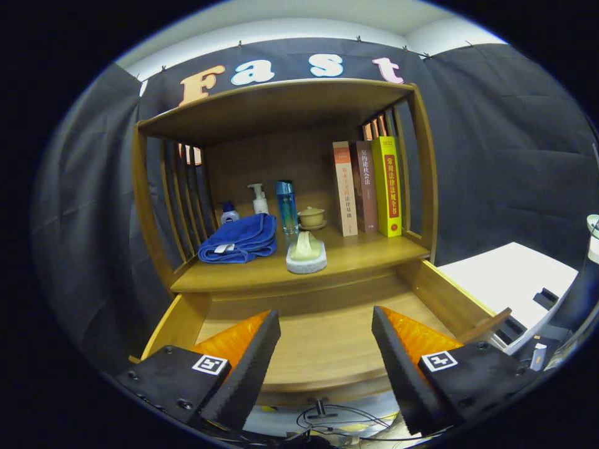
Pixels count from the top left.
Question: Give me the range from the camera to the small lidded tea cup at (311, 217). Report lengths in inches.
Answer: 24.0 inches

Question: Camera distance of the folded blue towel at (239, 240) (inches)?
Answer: 18.3 inches

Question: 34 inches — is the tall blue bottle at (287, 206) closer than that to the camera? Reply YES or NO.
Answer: YES

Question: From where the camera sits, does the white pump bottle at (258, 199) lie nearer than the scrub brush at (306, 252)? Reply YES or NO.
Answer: NO

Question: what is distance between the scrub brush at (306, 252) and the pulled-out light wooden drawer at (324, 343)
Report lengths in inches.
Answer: 7.9 inches

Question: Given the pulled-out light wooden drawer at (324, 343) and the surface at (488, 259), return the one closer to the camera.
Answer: the pulled-out light wooden drawer at (324, 343)

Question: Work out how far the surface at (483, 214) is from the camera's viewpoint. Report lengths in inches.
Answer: 36.2 inches

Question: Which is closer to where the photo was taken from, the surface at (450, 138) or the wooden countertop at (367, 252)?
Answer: the wooden countertop at (367, 252)

